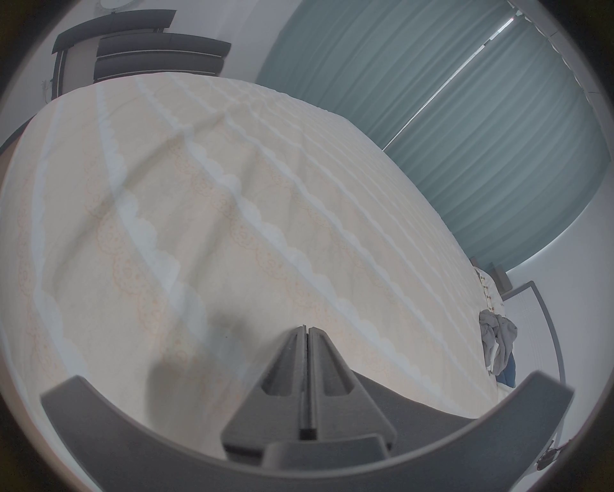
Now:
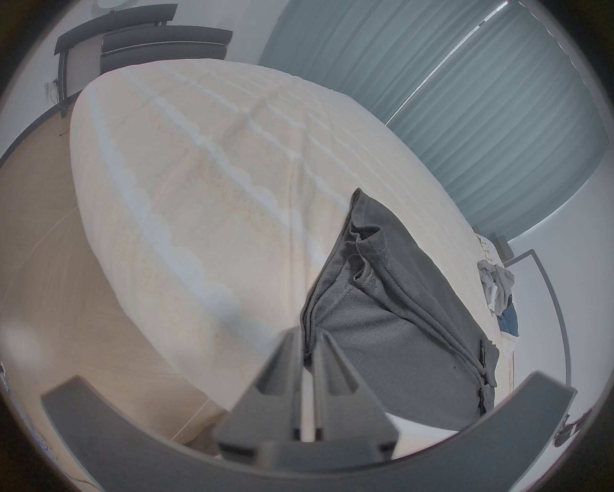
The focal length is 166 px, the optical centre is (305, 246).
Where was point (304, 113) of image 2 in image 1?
[257, 149]
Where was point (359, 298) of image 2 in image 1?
out of view
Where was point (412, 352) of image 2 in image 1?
out of view
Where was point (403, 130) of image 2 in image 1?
[402, 156]
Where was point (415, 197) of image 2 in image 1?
[419, 268]
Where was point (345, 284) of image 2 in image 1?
out of view
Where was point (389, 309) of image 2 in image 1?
out of view
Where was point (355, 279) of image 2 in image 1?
out of view
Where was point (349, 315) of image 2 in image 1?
out of view
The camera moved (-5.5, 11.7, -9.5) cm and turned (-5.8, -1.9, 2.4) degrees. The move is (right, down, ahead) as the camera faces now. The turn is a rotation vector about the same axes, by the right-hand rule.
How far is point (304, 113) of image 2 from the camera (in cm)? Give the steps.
In image 1: (257, 149)
Lens distortion: too large to triangulate
Depth ~ 25.9 cm
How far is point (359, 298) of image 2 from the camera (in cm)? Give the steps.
In image 1: out of view, so can't triangulate
Depth ~ 11.9 cm
